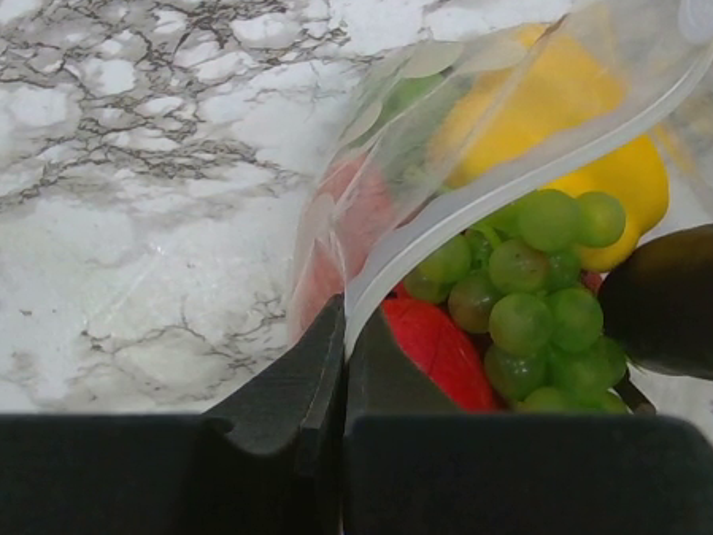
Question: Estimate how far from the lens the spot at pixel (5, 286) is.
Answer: Approximately 34.3 centimeters

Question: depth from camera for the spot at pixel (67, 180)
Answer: Approximately 35.0 centimeters

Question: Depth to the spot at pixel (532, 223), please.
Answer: Approximately 18.5 centimeters

